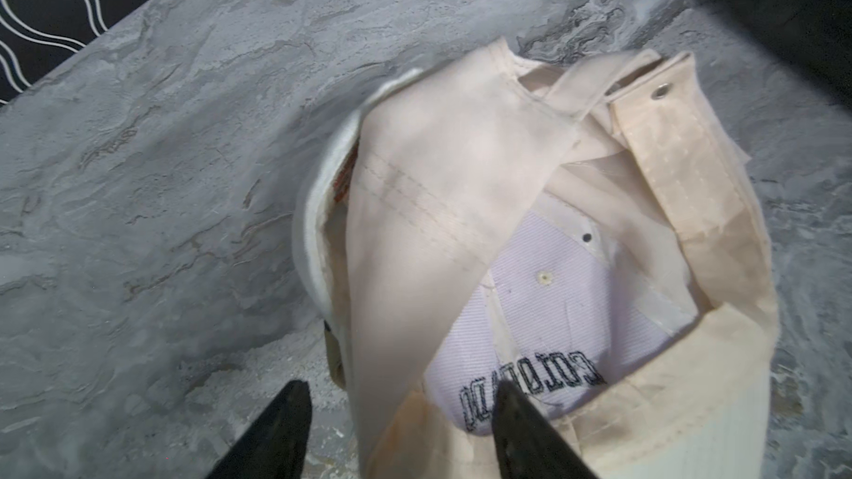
depth of the strap located at [665, 160]
Roughly is fine. Write numbers in words.
seventeen centimetres
Looking at the gripper, is the strap located at [665, 160] off to its left or its right?
right
